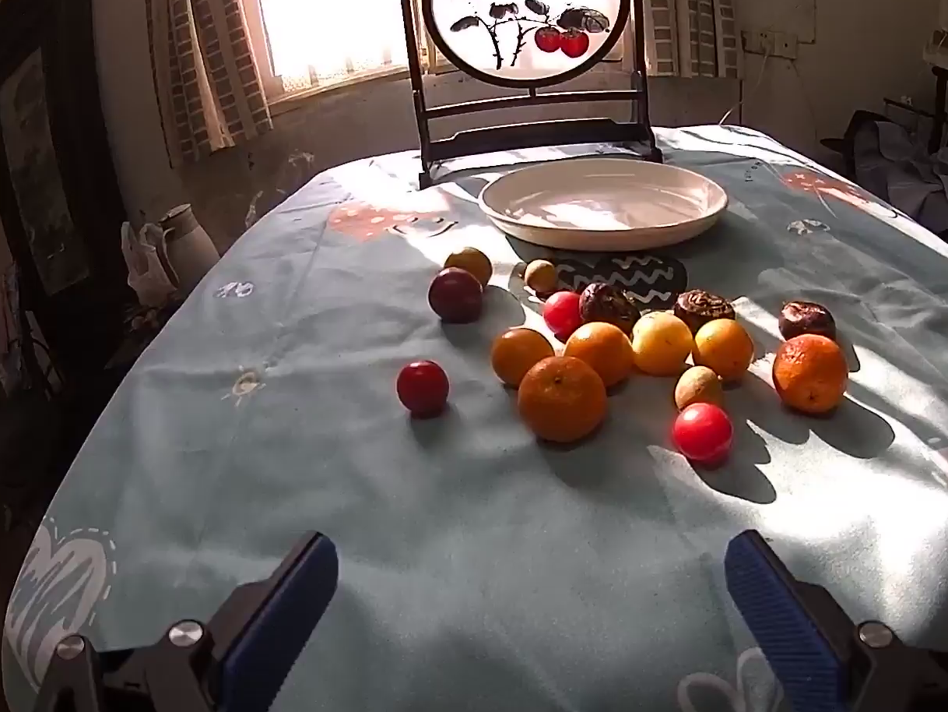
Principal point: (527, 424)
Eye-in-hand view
How many millimetres is the framed screen from the camera along each axis? The axes are x right, y up, z backward; give signed x, y, z.
Answer: (-10, 532, -559)
